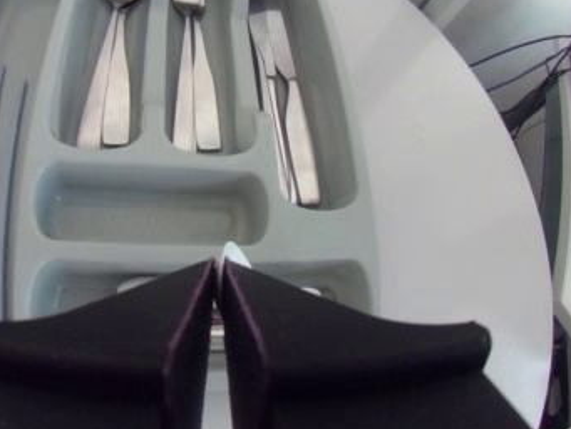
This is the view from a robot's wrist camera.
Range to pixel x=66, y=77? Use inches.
7.6
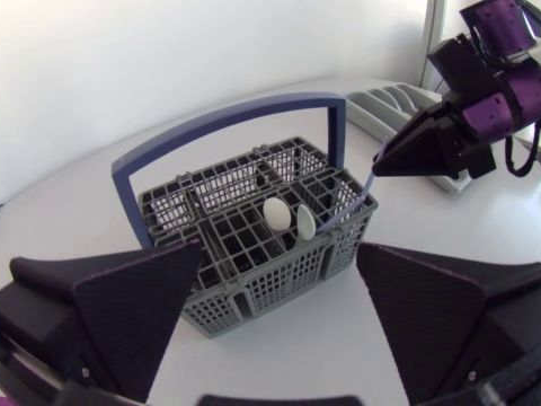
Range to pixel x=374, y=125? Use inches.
19.7
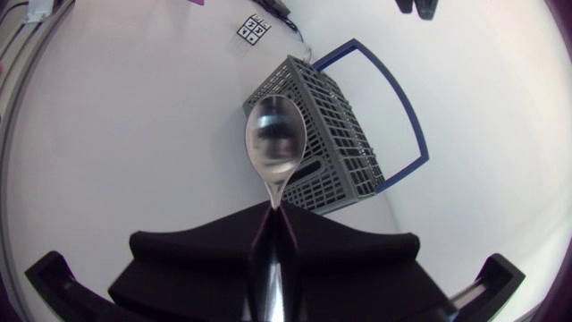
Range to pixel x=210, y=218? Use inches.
8.2
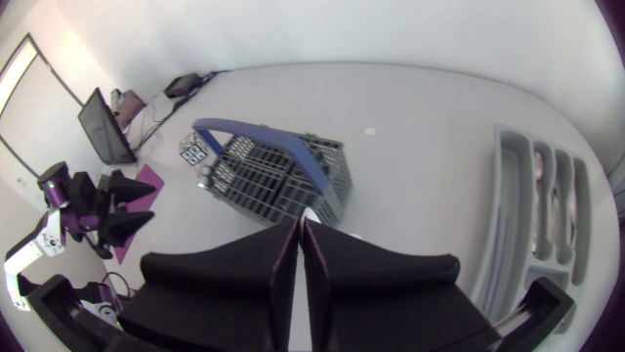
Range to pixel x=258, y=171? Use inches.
13.2
